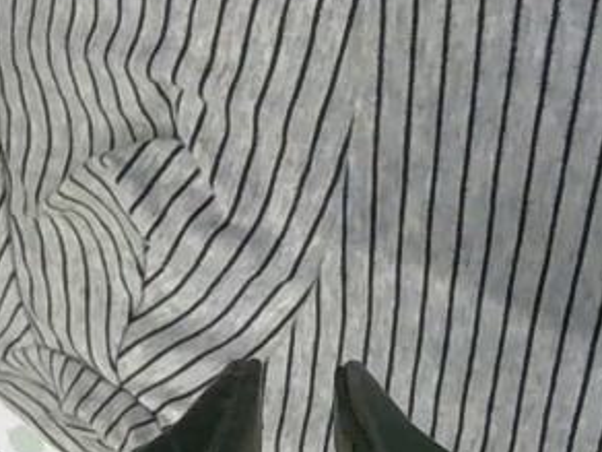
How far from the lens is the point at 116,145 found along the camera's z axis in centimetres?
20.4

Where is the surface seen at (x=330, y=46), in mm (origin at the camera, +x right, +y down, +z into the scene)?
(6, -35, 163)

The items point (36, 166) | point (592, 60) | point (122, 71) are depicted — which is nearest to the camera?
point (592, 60)

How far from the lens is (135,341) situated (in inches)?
9.33

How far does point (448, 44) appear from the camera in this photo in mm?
151

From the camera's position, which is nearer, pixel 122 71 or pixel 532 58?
pixel 532 58

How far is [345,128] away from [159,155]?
0.170ft

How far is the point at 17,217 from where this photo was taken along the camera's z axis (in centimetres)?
23.7

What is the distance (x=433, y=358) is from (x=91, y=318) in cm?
10.9

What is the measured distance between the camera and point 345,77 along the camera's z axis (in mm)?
164

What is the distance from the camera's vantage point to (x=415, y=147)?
0.164 metres

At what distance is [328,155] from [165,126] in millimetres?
43

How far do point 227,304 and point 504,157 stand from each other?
0.087 m

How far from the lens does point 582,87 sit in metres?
0.143

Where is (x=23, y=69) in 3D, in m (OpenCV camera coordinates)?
(-0.070, -0.039, 0.207)

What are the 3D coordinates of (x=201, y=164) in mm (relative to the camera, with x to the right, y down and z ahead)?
(-24, -14, 193)

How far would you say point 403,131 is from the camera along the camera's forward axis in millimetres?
164

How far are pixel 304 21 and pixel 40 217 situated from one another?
0.356 feet

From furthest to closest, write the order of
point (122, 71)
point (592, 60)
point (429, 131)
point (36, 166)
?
point (36, 166)
point (122, 71)
point (429, 131)
point (592, 60)

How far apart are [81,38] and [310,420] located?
0.113m

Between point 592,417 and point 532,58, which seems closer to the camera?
point 532,58

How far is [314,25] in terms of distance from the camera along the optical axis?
16.3 centimetres

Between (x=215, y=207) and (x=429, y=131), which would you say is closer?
(x=429, y=131)
